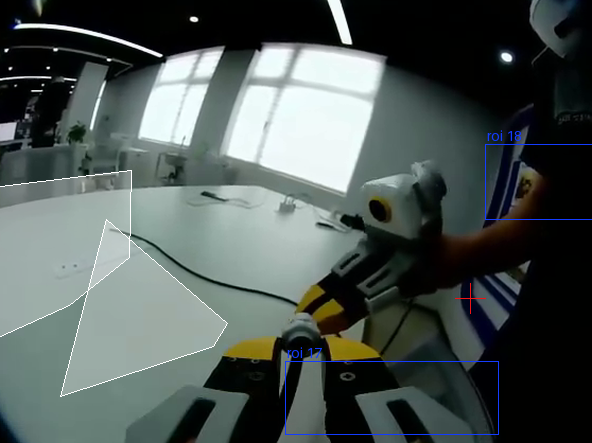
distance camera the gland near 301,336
approximately 0.10 meters
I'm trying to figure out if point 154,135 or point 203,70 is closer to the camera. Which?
point 203,70
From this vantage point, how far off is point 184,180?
approximately 1.49 meters
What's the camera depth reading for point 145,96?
approximately 3.38 meters
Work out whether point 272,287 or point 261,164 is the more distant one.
point 261,164
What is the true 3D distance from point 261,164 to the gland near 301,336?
approximately 2.80 meters
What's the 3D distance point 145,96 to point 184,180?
approximately 3.86 meters
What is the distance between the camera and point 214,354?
approximately 0.30 meters
